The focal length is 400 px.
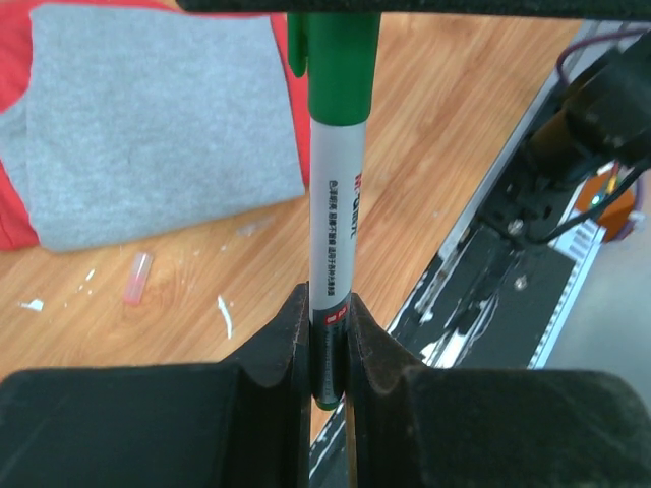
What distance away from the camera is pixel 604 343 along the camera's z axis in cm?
35.2

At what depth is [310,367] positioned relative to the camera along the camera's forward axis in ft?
0.381

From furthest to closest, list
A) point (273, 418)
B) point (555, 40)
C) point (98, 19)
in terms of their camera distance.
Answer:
point (555, 40)
point (98, 19)
point (273, 418)

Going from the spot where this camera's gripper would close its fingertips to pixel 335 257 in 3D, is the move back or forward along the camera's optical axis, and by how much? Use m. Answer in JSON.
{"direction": "back", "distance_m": 0.053}

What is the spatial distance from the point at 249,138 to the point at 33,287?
0.196 m

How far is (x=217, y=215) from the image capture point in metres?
0.306

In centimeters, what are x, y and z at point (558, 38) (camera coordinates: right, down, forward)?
(25.9, -23.9, 44.8)

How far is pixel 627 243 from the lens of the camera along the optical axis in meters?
0.384

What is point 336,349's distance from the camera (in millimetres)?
111

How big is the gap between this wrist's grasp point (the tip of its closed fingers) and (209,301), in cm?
18.6

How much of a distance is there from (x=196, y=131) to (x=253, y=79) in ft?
0.217

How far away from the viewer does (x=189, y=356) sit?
29.5cm

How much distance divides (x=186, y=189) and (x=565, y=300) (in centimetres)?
33.8

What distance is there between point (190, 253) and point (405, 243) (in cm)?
18.0

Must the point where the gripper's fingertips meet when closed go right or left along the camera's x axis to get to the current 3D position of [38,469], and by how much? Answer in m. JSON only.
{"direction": "left", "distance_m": 0.021}

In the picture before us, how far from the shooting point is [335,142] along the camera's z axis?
0.262 ft

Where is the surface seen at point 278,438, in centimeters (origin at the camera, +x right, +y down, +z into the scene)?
(-0.8, 3.0, 6.2)

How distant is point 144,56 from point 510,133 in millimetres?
342

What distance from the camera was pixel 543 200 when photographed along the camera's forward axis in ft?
1.215

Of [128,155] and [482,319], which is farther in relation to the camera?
[482,319]

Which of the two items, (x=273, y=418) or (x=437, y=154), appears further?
(x=437, y=154)

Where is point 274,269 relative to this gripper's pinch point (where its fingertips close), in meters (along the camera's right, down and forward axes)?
(-0.046, 0.000, 0.174)

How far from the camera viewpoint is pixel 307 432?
115 millimetres

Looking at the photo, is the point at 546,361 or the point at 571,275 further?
the point at 571,275

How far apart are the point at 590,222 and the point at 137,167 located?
1.350 feet

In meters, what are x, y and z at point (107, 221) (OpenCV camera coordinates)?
(-0.163, -0.019, 0.286)

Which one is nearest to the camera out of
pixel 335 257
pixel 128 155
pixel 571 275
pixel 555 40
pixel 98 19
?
pixel 335 257
